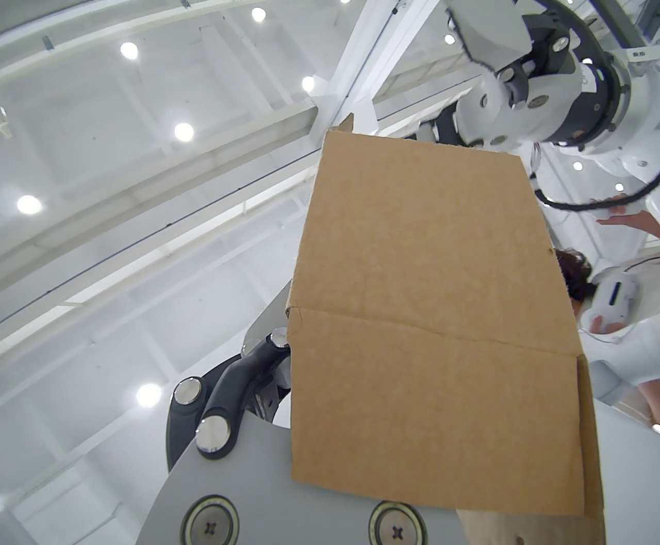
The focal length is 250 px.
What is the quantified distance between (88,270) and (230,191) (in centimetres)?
217.5

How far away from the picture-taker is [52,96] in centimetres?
294.3

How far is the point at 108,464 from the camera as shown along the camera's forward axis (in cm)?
336.5

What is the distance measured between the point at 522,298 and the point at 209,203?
4.266m

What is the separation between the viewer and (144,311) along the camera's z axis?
3.747m

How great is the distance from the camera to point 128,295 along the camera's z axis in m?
3.747

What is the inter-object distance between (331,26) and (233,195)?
3.525 meters

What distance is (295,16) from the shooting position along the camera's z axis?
3878 mm

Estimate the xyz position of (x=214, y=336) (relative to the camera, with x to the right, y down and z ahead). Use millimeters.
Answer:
(-1553, 1087, 3896)

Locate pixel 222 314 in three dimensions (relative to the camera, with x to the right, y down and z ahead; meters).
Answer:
(-1.449, 0.753, 3.959)

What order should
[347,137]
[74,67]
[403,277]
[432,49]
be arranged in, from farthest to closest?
[432,49] > [74,67] > [347,137] > [403,277]

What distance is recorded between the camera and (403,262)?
0.067 m

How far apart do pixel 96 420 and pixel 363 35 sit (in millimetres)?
6440

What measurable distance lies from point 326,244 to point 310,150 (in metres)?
4.687

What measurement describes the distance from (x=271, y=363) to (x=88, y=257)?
4.673m

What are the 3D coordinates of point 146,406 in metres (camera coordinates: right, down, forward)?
(-2.440, 2.044, 3.599)

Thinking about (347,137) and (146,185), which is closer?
(347,137)

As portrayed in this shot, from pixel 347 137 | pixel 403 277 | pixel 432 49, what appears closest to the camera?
pixel 403 277

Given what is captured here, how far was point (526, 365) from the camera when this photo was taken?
0.053 metres

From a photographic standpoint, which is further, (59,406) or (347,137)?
(59,406)

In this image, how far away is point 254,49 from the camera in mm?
3685

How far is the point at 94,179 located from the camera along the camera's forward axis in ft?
10.348

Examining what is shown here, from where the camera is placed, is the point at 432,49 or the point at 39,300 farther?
the point at 432,49
